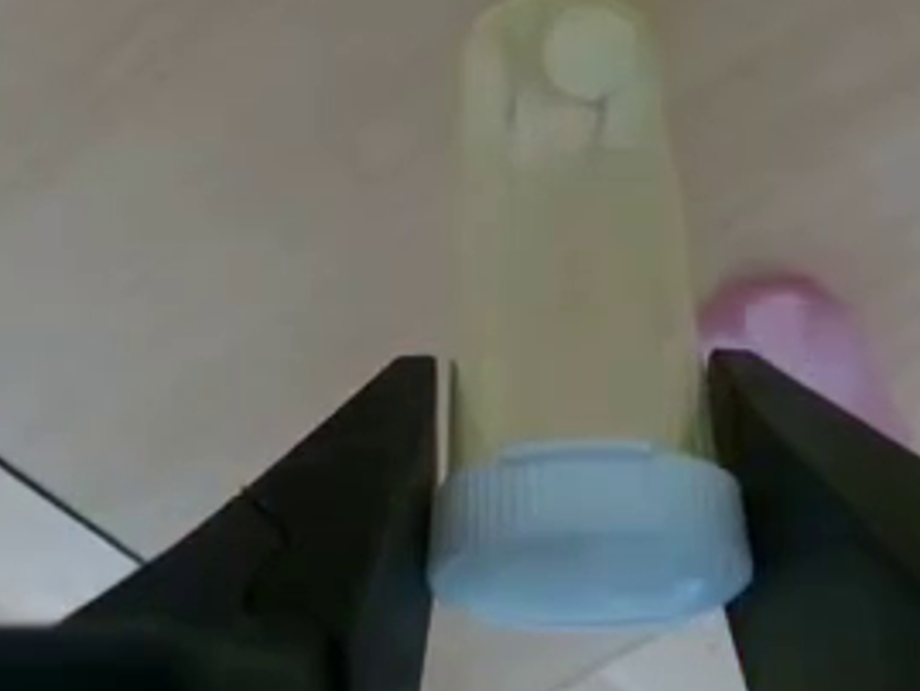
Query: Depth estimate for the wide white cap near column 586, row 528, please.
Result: approx. 8.3 centimeters
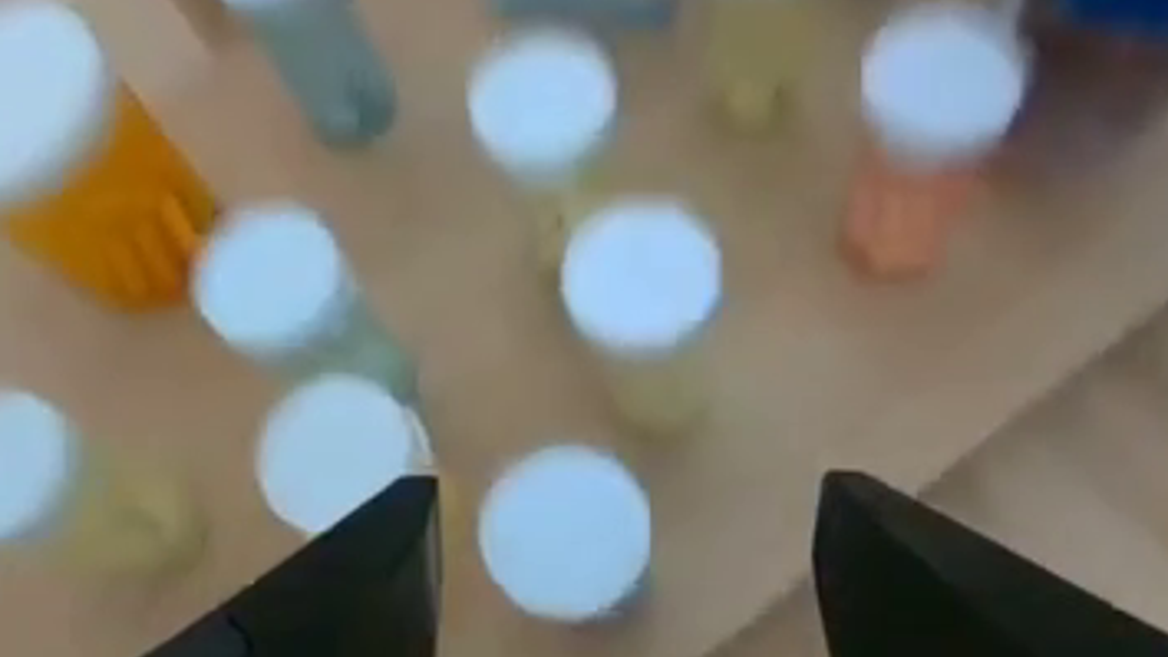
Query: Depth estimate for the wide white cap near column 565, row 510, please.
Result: approx. 17.0 centimeters
